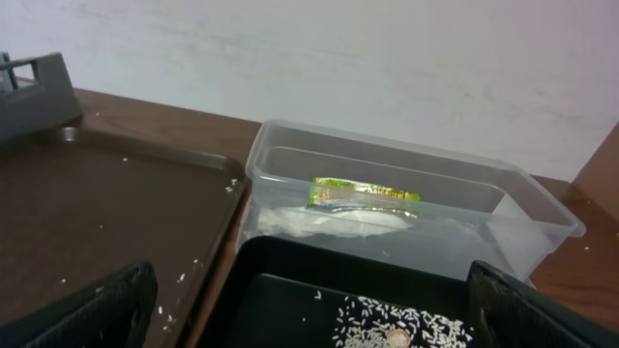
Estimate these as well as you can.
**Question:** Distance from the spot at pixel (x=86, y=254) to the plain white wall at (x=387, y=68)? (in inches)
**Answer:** about 20.1 inches

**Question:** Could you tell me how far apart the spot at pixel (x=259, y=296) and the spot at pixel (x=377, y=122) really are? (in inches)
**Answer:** about 16.8 inches

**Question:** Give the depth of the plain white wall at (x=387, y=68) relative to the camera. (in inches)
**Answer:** about 21.9 inches

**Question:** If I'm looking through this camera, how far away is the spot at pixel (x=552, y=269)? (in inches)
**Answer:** about 15.4 inches

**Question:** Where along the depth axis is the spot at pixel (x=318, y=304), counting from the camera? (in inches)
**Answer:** about 11.2 inches

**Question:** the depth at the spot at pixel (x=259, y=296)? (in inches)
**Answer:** about 11.1 inches

